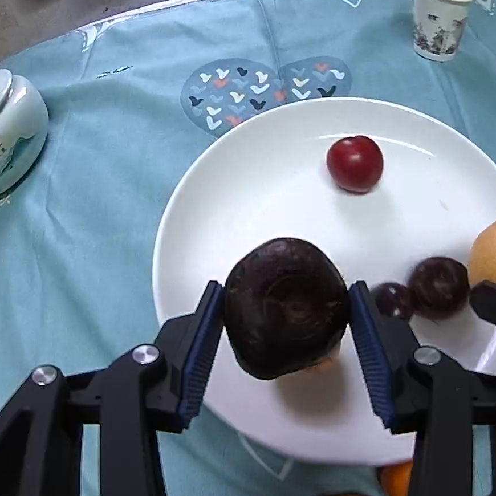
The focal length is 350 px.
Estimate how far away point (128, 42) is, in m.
0.379
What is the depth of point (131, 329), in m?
0.204
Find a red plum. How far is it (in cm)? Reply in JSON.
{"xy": [355, 164], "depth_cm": 23.3}
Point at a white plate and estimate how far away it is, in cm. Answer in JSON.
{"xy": [228, 203], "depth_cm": 24.4}
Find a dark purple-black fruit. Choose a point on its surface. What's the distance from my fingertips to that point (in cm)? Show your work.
Where the fingertips would meet: pixel (284, 291), depth ≈ 13.1 cm
Dark purple-black fruit: pixel (288, 314), depth ≈ 10.7 cm
Ahead = object depth − fingertip depth = 10.7 − 13.1 = -2.4 cm
Right of the fingertips ≈ 0.1 cm
Down from the fingertips ≈ 0.2 cm
Straight-line distance = √(ahead² + right² + down²) = √((-2.4)² + 0.1² + 0.2²) = 2.4 cm
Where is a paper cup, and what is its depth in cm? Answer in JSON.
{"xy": [439, 20], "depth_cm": 30.6}
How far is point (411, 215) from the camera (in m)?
0.243
